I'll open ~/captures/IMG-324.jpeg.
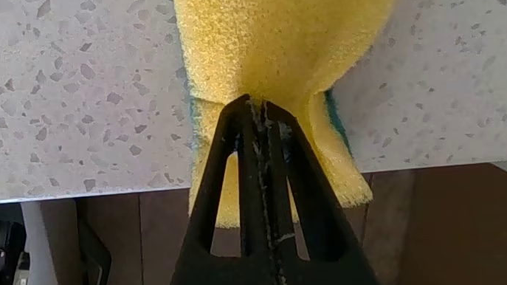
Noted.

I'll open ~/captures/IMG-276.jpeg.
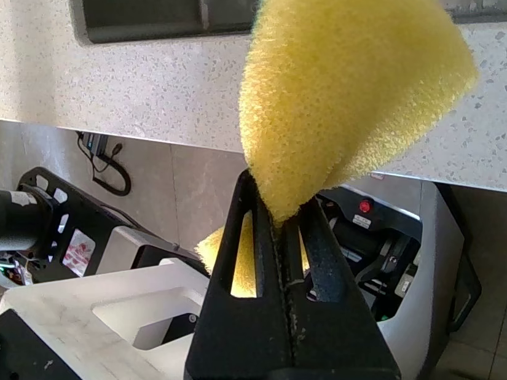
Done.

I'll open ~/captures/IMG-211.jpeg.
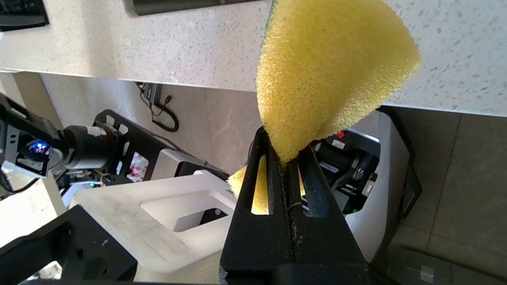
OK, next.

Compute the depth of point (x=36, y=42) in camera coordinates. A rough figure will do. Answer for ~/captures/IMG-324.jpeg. 12 centimeters
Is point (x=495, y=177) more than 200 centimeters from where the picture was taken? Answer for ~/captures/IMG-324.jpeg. no
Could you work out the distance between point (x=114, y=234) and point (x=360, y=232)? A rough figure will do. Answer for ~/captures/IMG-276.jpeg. 70 centimeters
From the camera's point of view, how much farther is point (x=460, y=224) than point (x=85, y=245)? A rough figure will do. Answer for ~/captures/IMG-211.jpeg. 80 centimeters
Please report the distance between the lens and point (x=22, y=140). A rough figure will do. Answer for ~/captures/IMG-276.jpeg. 219 centimeters
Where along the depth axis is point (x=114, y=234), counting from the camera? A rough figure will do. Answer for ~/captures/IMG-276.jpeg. 52 centimeters
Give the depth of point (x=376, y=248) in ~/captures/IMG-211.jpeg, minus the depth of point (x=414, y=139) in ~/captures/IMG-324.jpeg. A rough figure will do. 85 centimeters
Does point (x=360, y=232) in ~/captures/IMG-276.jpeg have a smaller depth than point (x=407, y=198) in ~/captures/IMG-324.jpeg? yes
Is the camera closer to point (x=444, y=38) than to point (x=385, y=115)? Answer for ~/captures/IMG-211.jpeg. yes
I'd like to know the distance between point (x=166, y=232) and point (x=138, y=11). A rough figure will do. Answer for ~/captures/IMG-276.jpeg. 135 centimeters
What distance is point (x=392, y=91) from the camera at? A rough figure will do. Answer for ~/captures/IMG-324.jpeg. 16 centimeters
